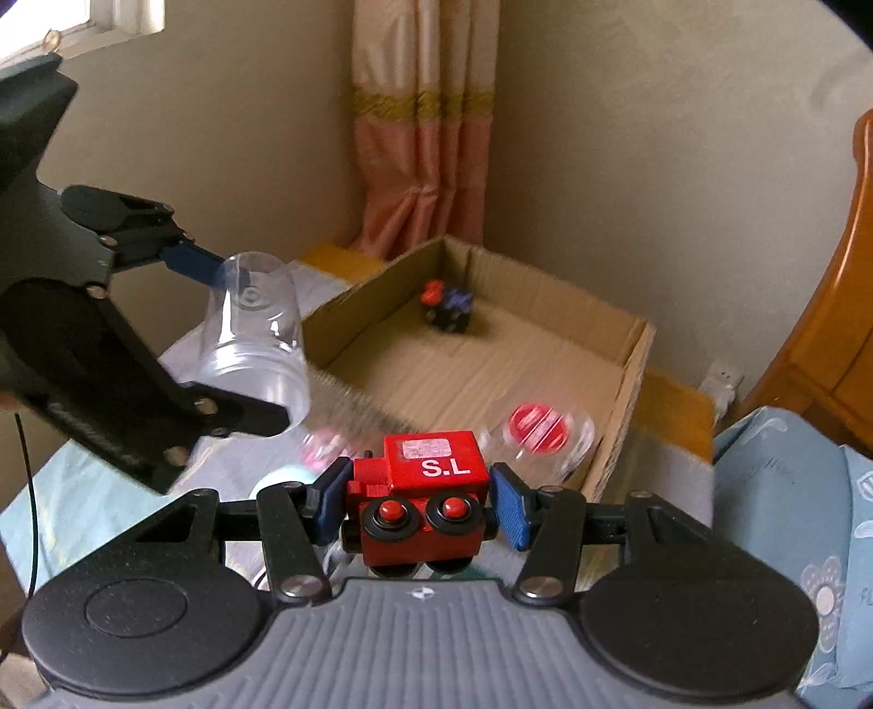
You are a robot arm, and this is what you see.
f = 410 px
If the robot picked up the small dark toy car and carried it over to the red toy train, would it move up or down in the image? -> Down
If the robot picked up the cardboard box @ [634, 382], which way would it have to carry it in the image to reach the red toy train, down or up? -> Down
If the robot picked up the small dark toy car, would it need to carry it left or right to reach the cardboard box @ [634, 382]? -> Right
